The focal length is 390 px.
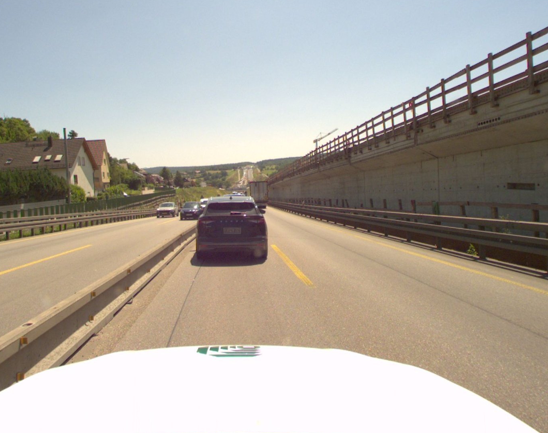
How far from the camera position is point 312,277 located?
299 inches

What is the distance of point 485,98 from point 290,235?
831 cm

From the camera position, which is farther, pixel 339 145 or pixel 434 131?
pixel 339 145

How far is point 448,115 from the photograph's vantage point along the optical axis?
16.0m

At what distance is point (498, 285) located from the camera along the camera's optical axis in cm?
709

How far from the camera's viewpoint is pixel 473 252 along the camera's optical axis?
1137cm

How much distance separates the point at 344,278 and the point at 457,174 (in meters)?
12.4

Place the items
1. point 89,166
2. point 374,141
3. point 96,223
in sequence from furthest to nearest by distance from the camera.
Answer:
point 89,166 → point 96,223 → point 374,141

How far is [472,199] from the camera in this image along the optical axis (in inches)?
666

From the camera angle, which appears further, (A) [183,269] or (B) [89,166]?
(B) [89,166]

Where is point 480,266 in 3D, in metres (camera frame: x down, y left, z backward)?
(1.01, -4.27, -8.96)

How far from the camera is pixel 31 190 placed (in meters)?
33.6

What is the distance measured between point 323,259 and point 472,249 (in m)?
4.50

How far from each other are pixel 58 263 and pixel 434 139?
600 inches

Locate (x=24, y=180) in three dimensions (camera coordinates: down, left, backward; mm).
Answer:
(-3078, 22353, -32003)

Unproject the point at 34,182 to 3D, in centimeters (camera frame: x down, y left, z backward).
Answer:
(-308, 2250, -3365)

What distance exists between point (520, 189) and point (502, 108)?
2.90 metres

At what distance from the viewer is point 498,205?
42.7ft

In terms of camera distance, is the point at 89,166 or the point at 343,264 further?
the point at 89,166

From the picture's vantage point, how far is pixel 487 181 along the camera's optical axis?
1593 cm

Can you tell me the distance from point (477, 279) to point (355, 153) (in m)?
20.2

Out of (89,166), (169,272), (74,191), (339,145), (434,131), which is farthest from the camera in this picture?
(89,166)

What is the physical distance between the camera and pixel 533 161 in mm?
13704
